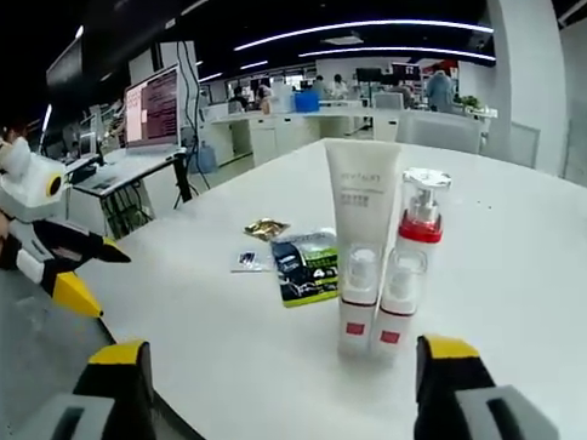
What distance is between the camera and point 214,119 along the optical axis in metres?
3.31

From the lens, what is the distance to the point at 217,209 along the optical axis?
570mm

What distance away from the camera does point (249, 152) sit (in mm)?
3680

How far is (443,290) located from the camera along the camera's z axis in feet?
0.91

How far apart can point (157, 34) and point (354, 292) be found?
595 mm

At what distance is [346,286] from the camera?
182 mm

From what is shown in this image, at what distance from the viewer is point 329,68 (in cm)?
501.8

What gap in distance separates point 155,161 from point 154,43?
30.0cm

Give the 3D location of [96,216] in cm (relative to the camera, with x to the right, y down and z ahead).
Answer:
(-134.7, -3.8, 136.8)

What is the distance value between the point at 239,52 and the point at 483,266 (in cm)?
589.1

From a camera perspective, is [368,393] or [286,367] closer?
[368,393]

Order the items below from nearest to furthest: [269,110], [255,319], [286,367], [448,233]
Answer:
[286,367] → [255,319] → [448,233] → [269,110]

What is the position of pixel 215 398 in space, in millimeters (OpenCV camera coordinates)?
(-71, 165, 186)

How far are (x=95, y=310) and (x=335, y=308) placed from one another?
248 millimetres

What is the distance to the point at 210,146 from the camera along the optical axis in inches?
131.90

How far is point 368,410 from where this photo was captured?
166mm

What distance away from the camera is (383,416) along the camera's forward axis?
0.515 feet

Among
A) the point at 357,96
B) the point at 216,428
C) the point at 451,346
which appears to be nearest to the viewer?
the point at 451,346

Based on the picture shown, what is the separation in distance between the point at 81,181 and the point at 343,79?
5606mm

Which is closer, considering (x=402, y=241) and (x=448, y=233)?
(x=402, y=241)

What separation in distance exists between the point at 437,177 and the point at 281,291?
22.4cm

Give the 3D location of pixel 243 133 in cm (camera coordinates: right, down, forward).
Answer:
(-73.0, -127.2, 355.3)

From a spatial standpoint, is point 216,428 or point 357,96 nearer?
point 216,428
